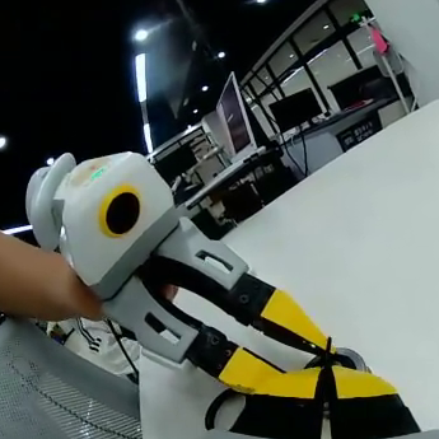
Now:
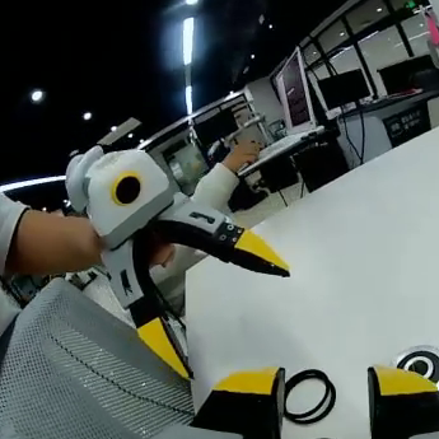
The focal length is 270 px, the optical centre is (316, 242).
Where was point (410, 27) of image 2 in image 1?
[356, 40]
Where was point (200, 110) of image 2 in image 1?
[160, 147]
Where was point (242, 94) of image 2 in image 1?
[200, 127]
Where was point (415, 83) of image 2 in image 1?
[365, 94]
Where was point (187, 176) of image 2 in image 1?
hidden
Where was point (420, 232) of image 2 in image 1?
[351, 232]
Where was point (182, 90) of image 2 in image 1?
[141, 128]
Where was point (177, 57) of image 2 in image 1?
[134, 94]
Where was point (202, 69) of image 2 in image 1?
[159, 105]
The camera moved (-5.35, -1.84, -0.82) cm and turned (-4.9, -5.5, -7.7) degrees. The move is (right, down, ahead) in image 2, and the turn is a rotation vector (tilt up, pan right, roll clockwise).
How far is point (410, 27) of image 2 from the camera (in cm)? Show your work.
Match in image 1: (356, 40)
Lens distortion: too large to triangulate
Estimated depth: about 245.3 cm
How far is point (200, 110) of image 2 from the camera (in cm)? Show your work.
Match in image 1: (160, 147)
Lens distortion: too large to triangulate
Estimated depth: about 444.3 cm
